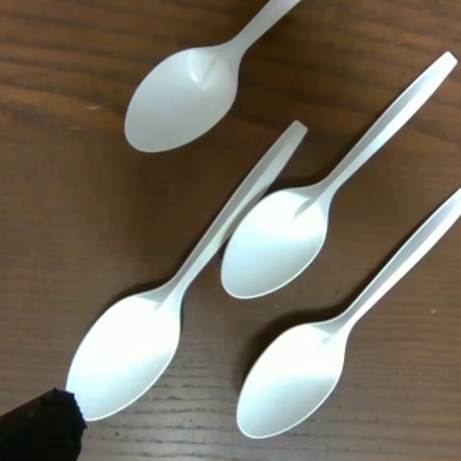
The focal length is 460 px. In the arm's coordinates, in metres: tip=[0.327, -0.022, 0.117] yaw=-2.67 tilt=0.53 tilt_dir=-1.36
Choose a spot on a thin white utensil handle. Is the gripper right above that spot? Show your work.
Thin white utensil handle: pixel (419, 244)
Spot straight below the gripper: (248, 337)
Gap right in the image ≈ 0.086 m
Gap up in the image ≈ 0.046 m
Image right, in the arm's axes = (cos(yaw), sin(yaw)) = (cos(-2.67), sin(-2.67)) = (-0.891, -0.454)
Image up, in the arm's axes = (-sin(yaw), cos(yaw)) = (0.454, -0.891)
Move = gap right · image right + gap up · image up = 0.086 · (-0.891, -0.454) + 0.046 · (0.454, -0.891) = (-0.056, -0.080) m
Target = tip + move = (0.327, -0.022) + (-0.056, -0.080) = (0.271, -0.102) m
Distance to move = √((-0.056)² + (-0.080)²) = 0.098 m
Lined up (within 0.02 m)? 0.098 ≥ 0.02, so no
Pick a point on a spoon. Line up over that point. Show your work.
Spoon: pixel (275, 246)
Spot straight below the gripper: (248, 337)
Gap right in the image ≈ 0.012 m
Gap up in the image ≈ 0.043 m
Image right, in the arm's axes = (cos(yaw), sin(yaw)) = (cos(-2.67), sin(-2.67)) = (-0.891, -0.454)
Image up, in the arm's axes = (-sin(yaw), cos(yaw)) = (0.454, -0.891)
Move = gap right · image right + gap up · image up = 0.012 · (-0.891, -0.454) + 0.043 · (0.454, -0.891) = (0.009, -0.044) m
Target = tip + move = (0.327, -0.022) + (0.009, -0.044) = (0.336, -0.066) m
Distance to move = √(0.009² + (-0.044)²) = 0.045 m
Already lined up (within 0.02 m)? 0.045 ≥ 0.02, so no
